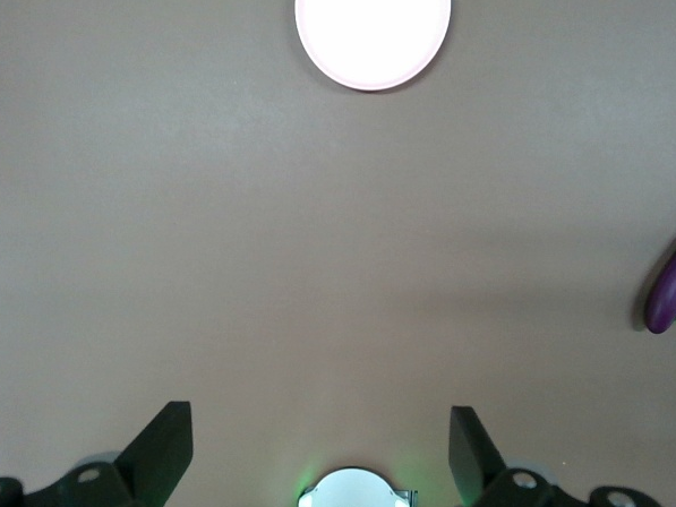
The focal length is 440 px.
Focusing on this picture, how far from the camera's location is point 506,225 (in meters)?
0.63

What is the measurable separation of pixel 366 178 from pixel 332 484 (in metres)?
0.50

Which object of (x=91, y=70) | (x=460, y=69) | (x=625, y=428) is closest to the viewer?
(x=460, y=69)

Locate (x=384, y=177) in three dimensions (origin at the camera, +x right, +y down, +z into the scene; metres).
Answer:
(0.067, -0.109, 0.630)

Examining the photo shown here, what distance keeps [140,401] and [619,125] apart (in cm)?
84.6

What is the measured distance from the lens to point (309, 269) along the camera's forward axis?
0.67 m

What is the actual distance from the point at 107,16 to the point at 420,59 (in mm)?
433

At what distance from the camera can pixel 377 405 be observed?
2.311ft

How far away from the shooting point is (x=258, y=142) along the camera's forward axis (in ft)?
2.08

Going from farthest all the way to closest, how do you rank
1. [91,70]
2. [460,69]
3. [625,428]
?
[625,428] > [91,70] > [460,69]

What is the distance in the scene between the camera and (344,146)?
625mm

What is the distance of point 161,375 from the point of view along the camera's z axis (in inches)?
28.44

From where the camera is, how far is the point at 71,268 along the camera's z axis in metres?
0.69

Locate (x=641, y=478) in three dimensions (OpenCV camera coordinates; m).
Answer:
(0.501, 0.371, 0.696)

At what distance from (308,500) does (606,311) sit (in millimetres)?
567

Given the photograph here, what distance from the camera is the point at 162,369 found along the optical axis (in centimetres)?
72.0

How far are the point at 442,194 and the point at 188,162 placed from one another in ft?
1.22

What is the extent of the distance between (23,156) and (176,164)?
0.23 meters

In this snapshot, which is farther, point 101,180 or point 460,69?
point 101,180

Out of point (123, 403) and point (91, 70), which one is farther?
point (123, 403)

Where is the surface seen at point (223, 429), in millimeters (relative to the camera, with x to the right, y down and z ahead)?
(-193, 297, 735)

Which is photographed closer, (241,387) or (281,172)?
(281,172)

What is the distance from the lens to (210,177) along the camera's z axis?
0.65 metres
